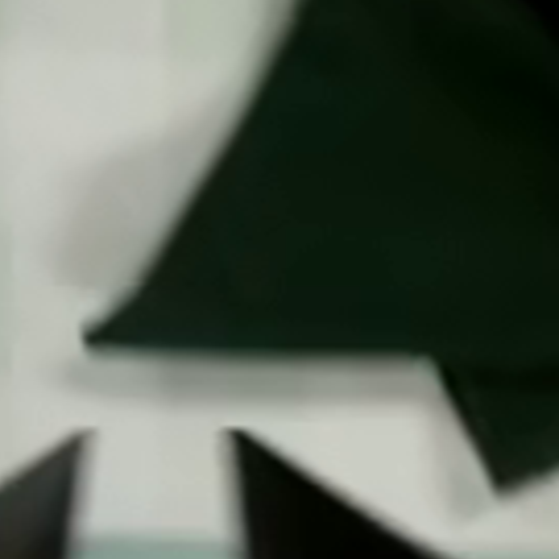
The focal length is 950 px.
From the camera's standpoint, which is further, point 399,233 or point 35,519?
point 399,233

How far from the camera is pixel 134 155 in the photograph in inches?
9.78

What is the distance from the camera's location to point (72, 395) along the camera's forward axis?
0.859 feet

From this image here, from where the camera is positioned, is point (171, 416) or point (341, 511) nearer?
point (341, 511)

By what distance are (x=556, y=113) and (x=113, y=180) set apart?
115 millimetres

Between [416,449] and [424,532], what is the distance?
0.026 meters

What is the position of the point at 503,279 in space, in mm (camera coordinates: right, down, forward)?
(58, 0, 258)

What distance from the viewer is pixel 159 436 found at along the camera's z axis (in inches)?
10.53

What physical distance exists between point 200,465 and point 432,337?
7.4cm

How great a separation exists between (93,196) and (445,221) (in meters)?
0.092

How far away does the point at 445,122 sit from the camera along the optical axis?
0.251 metres

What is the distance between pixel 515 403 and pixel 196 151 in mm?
111

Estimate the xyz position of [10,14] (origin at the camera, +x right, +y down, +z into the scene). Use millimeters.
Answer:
(-69, -68, 236)

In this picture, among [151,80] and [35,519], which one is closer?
[35,519]

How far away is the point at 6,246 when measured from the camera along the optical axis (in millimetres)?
250

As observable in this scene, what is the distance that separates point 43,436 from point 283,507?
0.421 feet

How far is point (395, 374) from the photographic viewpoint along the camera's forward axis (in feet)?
0.888

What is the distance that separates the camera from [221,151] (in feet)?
0.824

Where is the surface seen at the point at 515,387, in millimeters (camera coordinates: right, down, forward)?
(63, 29, 268)

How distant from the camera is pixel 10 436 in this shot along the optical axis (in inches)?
10.34

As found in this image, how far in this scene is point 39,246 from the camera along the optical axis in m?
0.251
